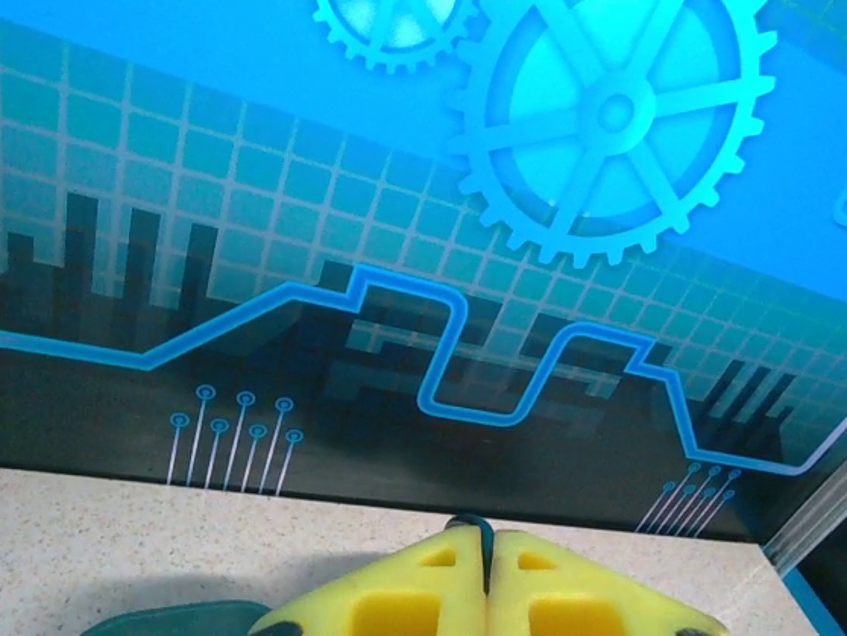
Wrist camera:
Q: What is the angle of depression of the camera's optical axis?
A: 28 degrees
